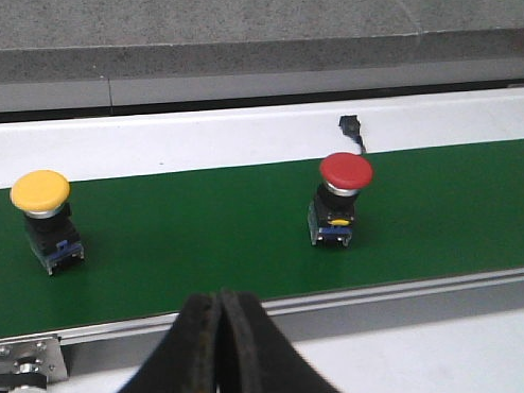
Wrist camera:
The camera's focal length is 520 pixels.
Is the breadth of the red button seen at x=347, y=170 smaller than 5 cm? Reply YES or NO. YES
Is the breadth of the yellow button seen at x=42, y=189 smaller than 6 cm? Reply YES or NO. YES
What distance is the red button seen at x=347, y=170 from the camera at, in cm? 37.5 cm
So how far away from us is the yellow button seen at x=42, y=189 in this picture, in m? 0.350 m
